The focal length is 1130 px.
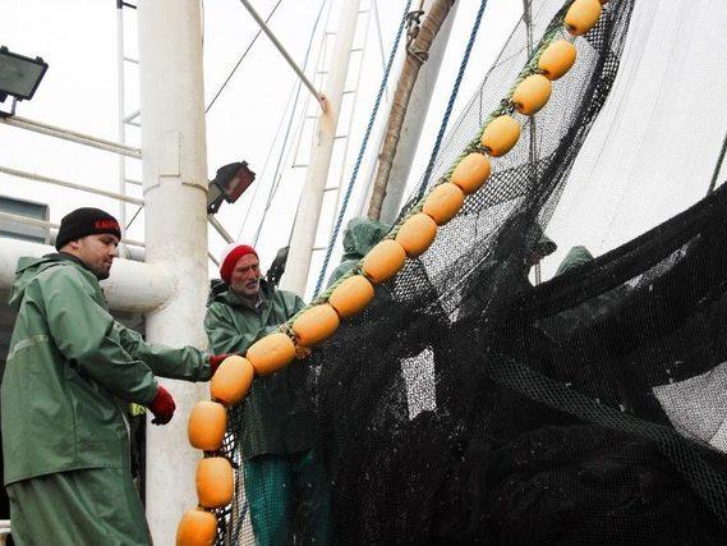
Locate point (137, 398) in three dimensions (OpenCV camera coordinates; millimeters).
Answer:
(-721, 399, 3590)

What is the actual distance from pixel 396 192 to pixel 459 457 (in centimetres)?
387

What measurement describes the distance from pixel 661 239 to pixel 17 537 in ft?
7.12

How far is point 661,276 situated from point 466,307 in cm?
60

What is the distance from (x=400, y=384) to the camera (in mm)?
3477

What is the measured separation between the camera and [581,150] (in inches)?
147

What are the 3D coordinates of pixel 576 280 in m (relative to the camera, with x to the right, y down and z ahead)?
(0.63, 0.02, 3.34)

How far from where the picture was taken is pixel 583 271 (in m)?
3.34

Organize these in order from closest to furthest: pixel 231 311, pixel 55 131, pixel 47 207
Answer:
pixel 231 311, pixel 55 131, pixel 47 207

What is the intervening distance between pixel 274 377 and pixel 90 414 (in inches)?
23.2

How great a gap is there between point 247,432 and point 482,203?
3.43ft

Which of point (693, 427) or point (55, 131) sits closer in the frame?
point (693, 427)

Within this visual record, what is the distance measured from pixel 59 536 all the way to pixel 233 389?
69cm

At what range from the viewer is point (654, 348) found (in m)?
3.19

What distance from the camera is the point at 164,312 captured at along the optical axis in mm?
6217

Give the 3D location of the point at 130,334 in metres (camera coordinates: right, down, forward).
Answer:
(-0.79, 0.21, 3.81)

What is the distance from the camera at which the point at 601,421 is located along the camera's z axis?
308cm

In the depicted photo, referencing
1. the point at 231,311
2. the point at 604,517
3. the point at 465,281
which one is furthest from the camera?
the point at 231,311

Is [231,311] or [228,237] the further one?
[228,237]

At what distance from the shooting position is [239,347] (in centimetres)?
412

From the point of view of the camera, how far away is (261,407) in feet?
12.0

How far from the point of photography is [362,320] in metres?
3.60
